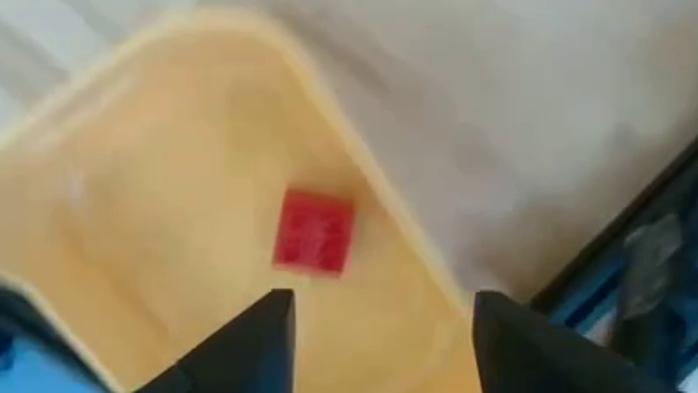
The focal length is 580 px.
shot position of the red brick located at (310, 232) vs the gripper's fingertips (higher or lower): Higher.
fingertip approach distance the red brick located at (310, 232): 0.135 metres.
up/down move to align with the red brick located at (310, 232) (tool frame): 0.040 metres down.
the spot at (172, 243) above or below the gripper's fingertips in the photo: Above.
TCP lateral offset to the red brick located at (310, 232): 0.021 metres to the left.
